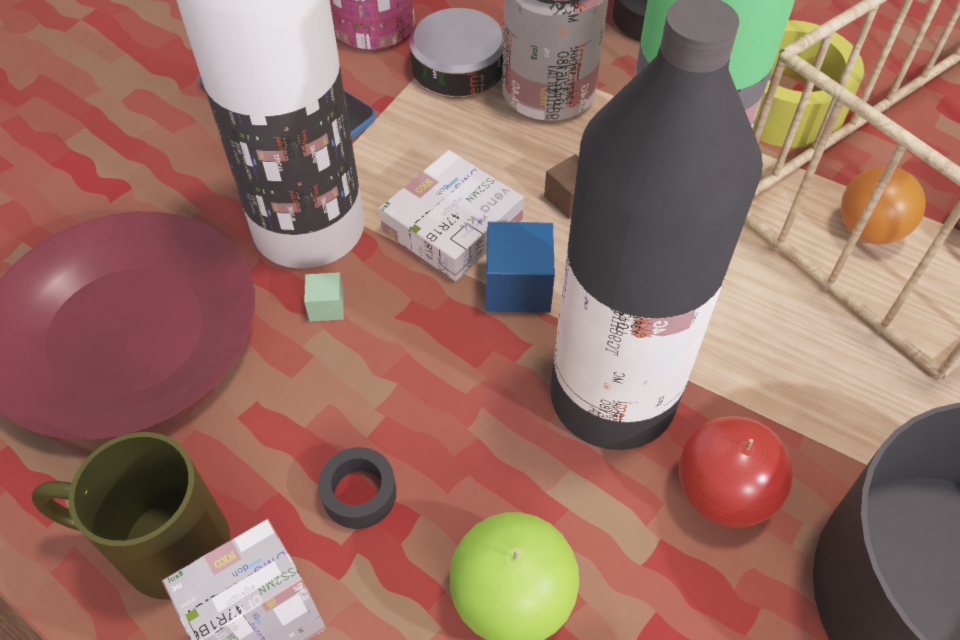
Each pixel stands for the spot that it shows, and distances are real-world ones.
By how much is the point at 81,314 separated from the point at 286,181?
0.625 feet

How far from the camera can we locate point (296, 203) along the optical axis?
0.640 metres

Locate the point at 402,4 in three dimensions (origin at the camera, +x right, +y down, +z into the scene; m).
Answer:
(-0.068, -0.278, 0.814)

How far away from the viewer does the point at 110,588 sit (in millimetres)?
563

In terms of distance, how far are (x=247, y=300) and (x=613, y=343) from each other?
282mm

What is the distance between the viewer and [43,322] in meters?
0.667

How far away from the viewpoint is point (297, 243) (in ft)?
2.217

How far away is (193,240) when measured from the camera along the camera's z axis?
0.695 metres

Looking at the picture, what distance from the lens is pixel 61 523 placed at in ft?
1.810

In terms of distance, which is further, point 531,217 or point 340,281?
point 531,217

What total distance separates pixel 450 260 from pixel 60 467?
299 mm

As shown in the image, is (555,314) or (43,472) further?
(555,314)

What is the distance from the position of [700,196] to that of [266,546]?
282mm

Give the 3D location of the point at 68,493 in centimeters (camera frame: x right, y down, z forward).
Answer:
(-23.0, 9.7, 51.4)

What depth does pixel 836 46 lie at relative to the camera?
0.772 metres

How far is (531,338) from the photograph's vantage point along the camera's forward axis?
66.5 centimetres

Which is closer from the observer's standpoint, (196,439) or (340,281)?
(196,439)
